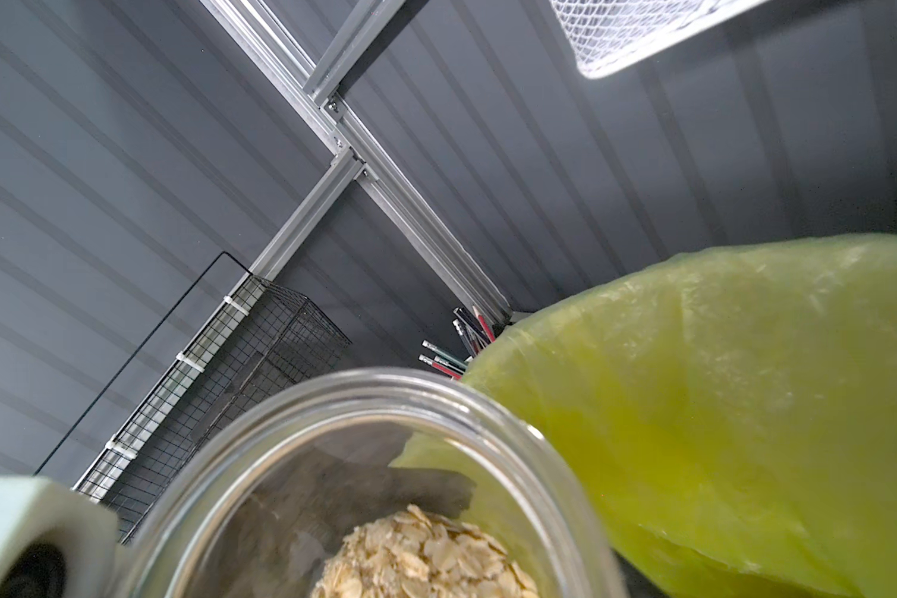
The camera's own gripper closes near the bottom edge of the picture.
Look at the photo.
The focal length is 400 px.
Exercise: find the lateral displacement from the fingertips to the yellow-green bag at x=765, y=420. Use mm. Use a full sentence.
The side-to-side move that centers the gripper on the yellow-green bag at x=765, y=420 is 158 mm right.
